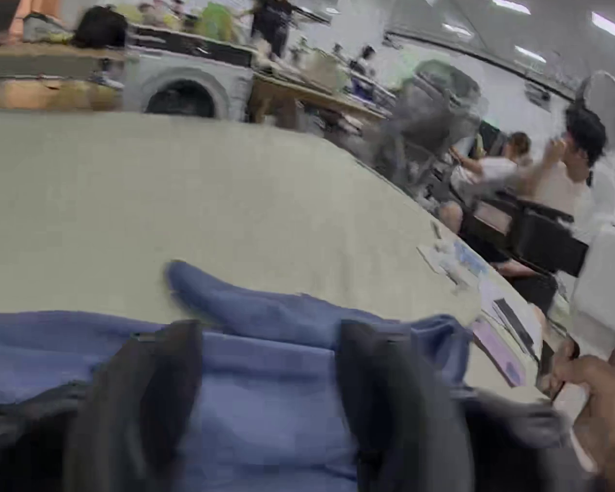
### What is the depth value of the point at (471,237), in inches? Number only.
43.7

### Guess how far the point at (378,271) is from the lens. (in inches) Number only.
19.5

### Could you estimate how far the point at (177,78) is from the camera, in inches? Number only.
36.2

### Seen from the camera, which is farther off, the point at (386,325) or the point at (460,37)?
point at (460,37)

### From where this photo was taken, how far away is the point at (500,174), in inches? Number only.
62.8

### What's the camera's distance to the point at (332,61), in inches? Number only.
49.2

